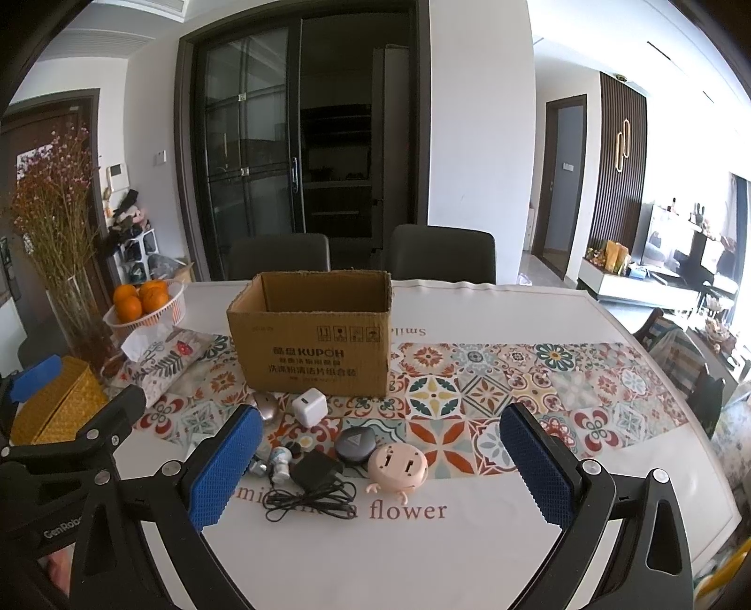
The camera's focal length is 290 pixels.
[request] Width of the dark round case please.
[reply] around 54 mm
[request] What's the camera's distance to the pink round toy?
[reply] around 302 mm
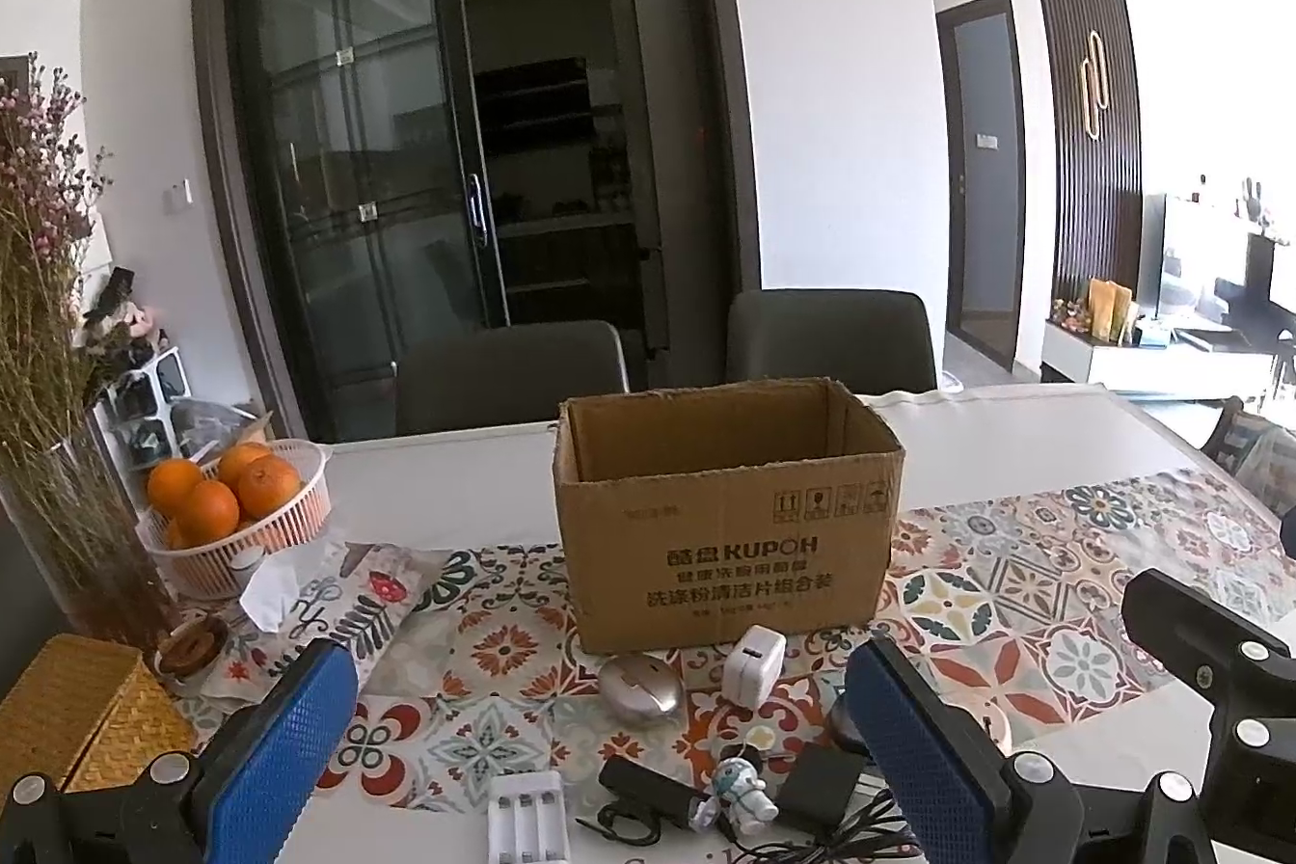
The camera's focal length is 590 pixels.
[request] Width of the silver mouse please.
[reply] around 57 mm
[request] What's the camera's distance to the open cardboard box?
[reply] around 372 mm
